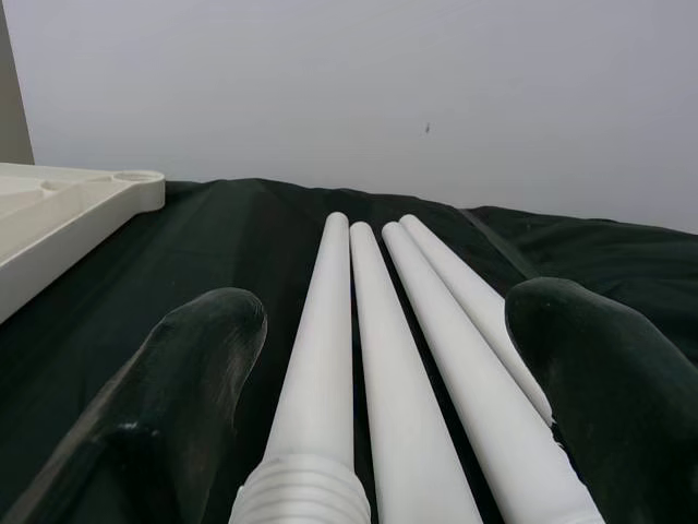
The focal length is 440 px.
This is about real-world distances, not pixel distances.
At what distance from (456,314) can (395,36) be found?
433mm

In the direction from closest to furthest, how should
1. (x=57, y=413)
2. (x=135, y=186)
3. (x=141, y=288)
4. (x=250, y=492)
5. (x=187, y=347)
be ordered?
(x=187, y=347)
(x=250, y=492)
(x=57, y=413)
(x=141, y=288)
(x=135, y=186)

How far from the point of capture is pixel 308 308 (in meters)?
0.286

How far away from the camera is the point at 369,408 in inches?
8.22

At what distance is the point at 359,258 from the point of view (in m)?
0.375

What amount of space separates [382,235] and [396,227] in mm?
17

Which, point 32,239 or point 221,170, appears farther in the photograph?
point 221,170

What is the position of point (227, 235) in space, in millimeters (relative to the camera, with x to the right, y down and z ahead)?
(-115, -19, 416)

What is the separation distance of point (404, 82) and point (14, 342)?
51.8cm

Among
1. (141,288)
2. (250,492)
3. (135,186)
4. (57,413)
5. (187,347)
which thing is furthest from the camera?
(135,186)

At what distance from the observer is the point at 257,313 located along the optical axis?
0.310 feet

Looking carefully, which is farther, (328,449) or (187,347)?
(328,449)

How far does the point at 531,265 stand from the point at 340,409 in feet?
1.121

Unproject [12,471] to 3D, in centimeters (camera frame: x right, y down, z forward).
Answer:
(-12.7, 8.1, 16.6)

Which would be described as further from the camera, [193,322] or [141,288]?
[141,288]

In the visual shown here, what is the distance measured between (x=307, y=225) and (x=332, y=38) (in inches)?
10.15

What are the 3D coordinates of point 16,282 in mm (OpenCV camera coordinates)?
(-218, 18, 287)

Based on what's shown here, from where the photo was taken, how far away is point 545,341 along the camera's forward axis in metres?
0.085

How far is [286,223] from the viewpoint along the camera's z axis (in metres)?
0.467

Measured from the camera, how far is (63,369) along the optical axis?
0.746ft

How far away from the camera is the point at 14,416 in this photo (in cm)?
19.3

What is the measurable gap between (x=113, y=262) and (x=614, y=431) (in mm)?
385

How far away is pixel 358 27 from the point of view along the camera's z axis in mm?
560
